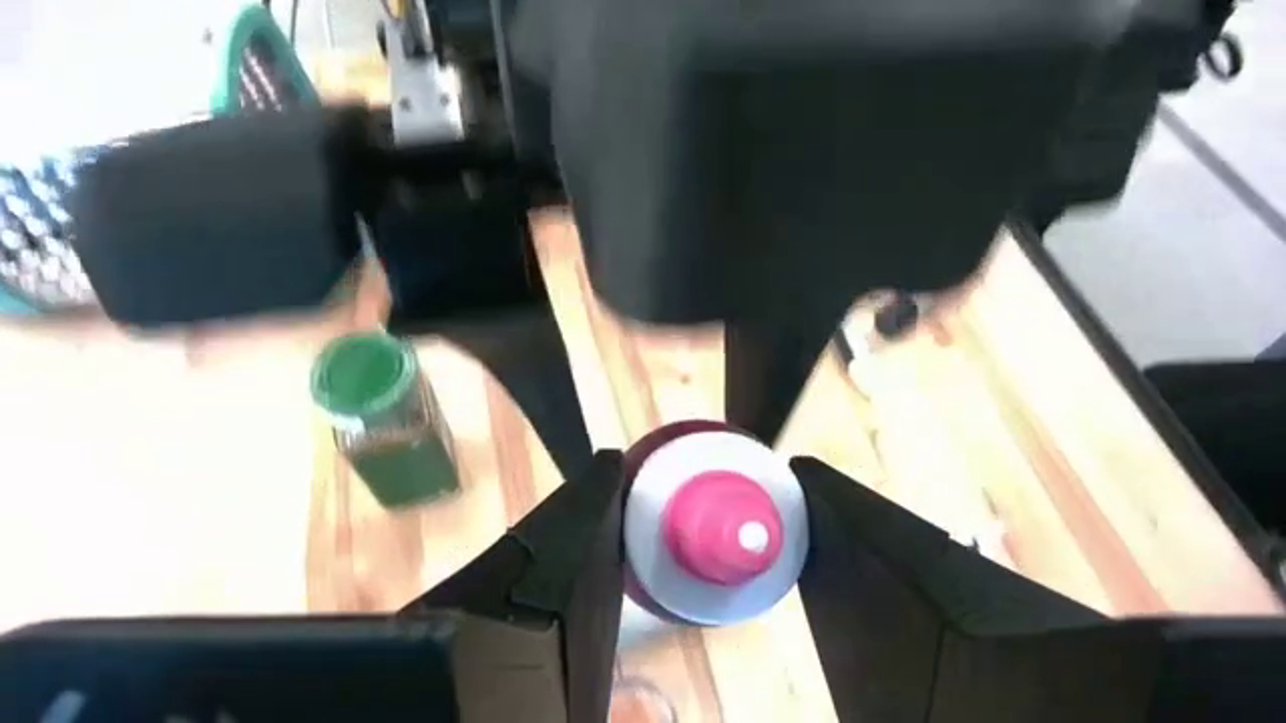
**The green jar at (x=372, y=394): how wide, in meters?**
0.043 m.

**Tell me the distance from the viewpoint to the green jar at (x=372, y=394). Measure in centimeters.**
27.2 cm.

